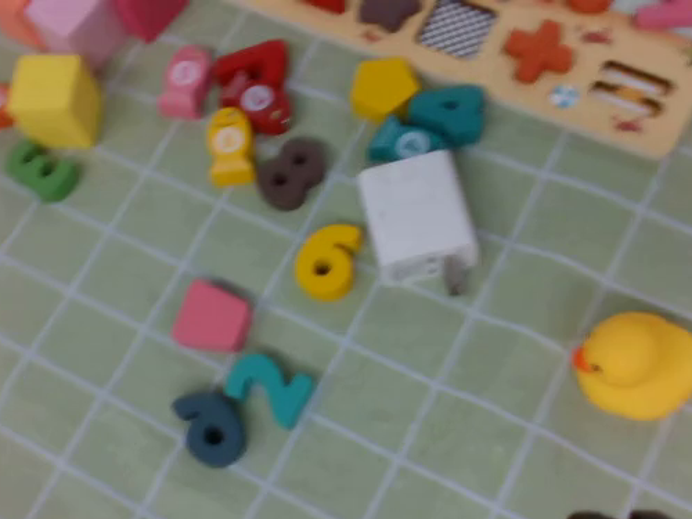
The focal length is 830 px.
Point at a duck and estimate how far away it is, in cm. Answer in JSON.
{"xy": [638, 363], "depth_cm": 35.0}
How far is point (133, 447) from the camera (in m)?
0.415
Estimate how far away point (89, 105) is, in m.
0.464
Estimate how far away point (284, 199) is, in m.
0.431
